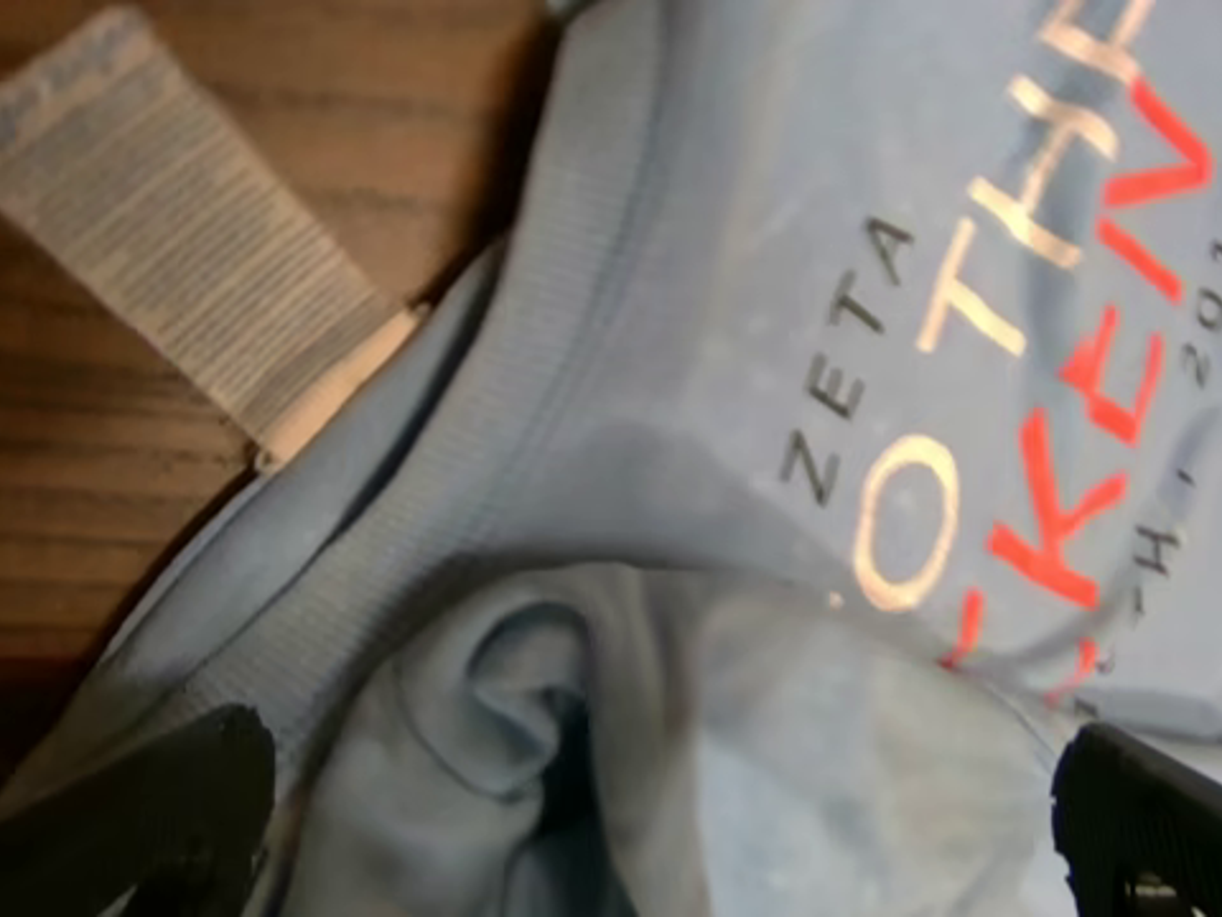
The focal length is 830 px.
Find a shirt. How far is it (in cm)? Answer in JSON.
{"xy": [693, 332], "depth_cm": 14.8}
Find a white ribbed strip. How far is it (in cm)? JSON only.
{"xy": [161, 217], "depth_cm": 10.3}
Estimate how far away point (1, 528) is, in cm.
9.8
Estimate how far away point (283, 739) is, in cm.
11.7
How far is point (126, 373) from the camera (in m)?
0.10
